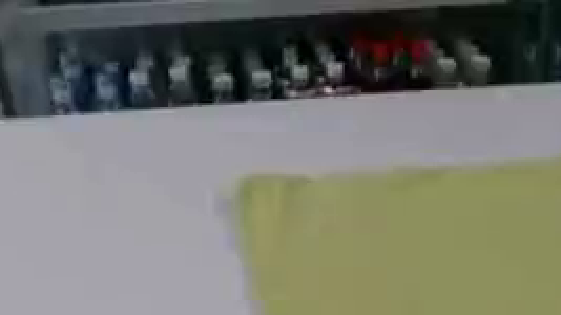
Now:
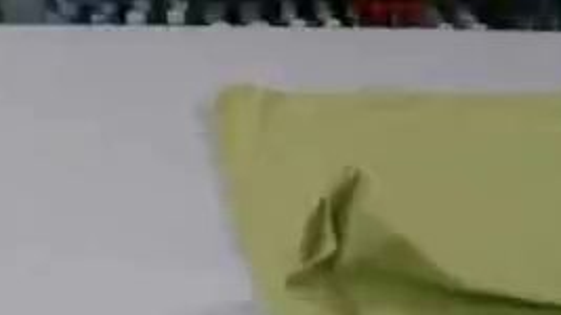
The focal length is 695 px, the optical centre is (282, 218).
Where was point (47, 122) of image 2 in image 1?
[65, 228]
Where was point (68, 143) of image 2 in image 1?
[88, 252]
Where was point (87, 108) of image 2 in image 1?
[104, 208]
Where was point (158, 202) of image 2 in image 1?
[185, 314]
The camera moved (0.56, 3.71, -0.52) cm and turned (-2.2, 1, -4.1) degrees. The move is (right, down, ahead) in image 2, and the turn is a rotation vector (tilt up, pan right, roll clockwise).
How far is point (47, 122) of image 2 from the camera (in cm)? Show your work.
Same point in image 1: (65, 228)
Lens distortion: small
With the camera's turn undone = (65, 228) rotated by (2.2, -1, 4.1) degrees = (52, 185)
Shift in y = 185 - 122 = 63 px
Pixels from centre = 185 - 218 = -33 px
Depth = (focal length * move down - pixels from centre * move ahead) / shift = (695 * 3.71 - (-33) * (-0.52)) / 63 = (2578.45 - 17.16) / 63 = 2561.29 / 63 = 40.7 cm
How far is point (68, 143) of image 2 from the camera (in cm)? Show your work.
Same point in image 1: (88, 252)
Lens distortion: small
With the camera's turn undone = (88, 252) rotated by (2.2, -1, 4.1) degrees = (74, 211)
Shift in y = 211 - 143 = 68 px
Pixels from centre = 211 - 218 = -7 px
Depth = (focal length * move down - pixels from centre * move ahead) / shift = (695 * 3.71 - (-7) * (-0.52)) / 68 = (2578.45 - 3.64) / 68 = 2574.81 / 68 = 37.9 cm
